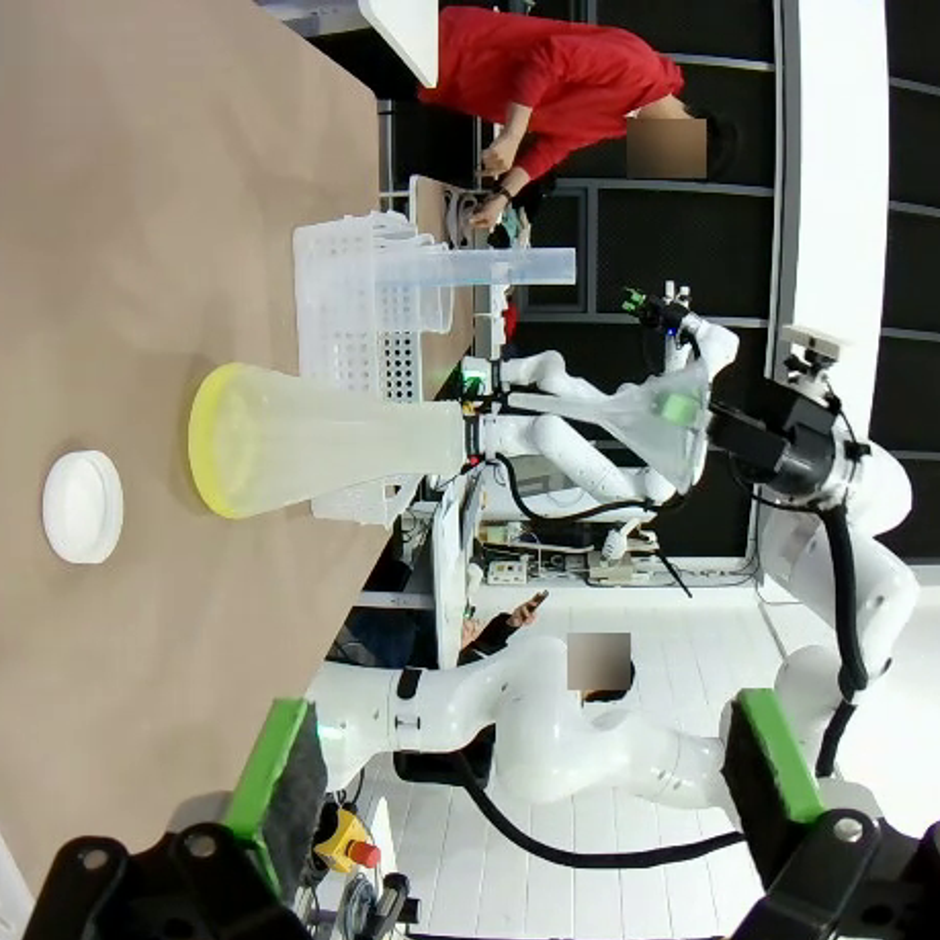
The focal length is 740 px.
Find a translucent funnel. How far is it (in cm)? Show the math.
Location: (275, 441)
Endpoints: (189, 440), (463, 440)
Apparent size = 463 - 189 = 274 px
Actual size: about 17.2 cm
Distance from the camera = focal length * actual size / apparent size = 740 * 17.2 / 274 = 46.5 cm
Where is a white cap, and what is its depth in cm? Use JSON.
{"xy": [84, 492], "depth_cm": 30.7}
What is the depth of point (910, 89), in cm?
363.1
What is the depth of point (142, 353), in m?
0.37
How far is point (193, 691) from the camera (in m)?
0.43
